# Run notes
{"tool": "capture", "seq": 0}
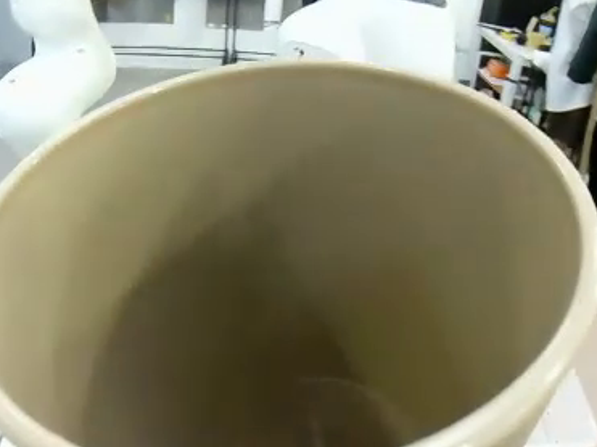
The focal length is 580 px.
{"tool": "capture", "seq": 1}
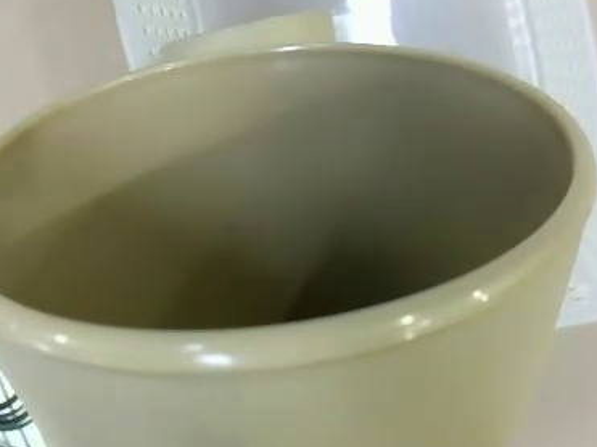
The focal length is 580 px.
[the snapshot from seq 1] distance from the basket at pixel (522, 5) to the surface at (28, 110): 1 foot
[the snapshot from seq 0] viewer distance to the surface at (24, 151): 2 feet
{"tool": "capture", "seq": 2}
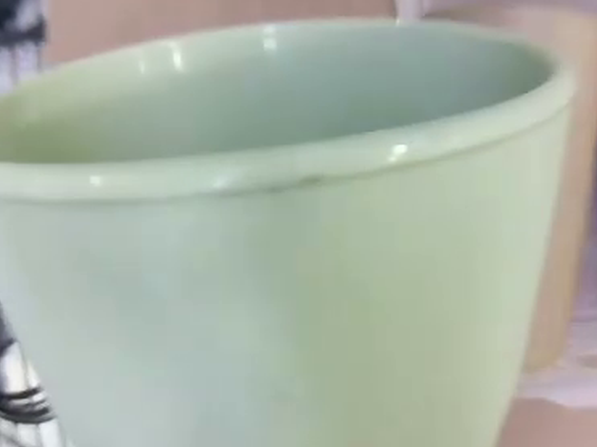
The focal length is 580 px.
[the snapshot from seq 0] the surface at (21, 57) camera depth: 12 feet
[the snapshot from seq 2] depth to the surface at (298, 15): 1 foot
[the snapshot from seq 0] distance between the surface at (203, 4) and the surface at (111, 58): 11 feet
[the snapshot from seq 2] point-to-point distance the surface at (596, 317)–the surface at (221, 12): 1 foot
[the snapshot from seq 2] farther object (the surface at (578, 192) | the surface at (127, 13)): the surface at (127, 13)
